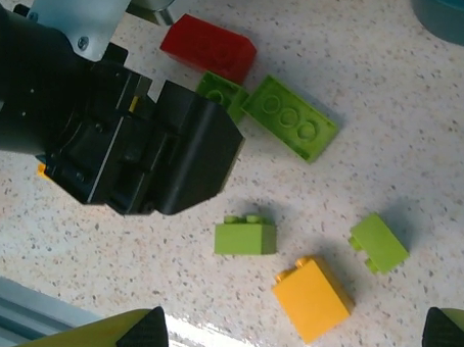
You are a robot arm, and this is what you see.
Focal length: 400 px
Prompt: Working leftmost-first in the camera view, which should be grasped before the other, the yellow lego @ (311, 294) or the red lego @ (199, 44)?
Response: the red lego

Prompt: Sweeping the gripper from the image's left edge toward its right edge, which object does it meet first, the yellow lego @ (311, 294) or the red lego @ (199, 44)?
Response: the red lego

